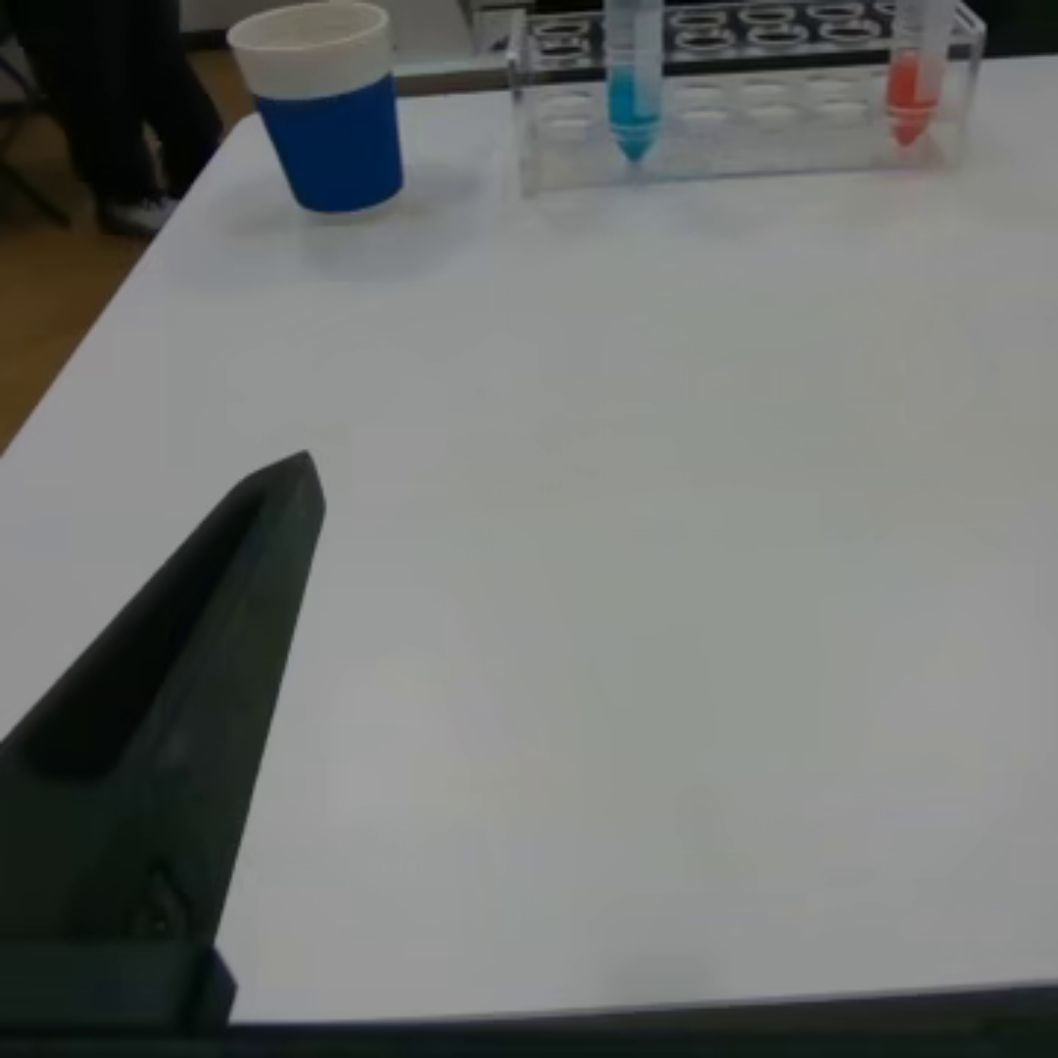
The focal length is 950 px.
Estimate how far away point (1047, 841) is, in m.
0.233
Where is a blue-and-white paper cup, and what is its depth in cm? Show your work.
Pixel: (312, 48)
Endpoints: (262, 116), (396, 101)
Span in the image = √((396 − 262)² + (116 − 101)²) = 135 px
Physical span ≈ 6.6 cm
Depth = focal length × physical span / span in the image = 950 × 6.6 / 135 = 46.4 cm
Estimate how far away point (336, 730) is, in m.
0.269
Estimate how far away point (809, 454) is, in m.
0.346
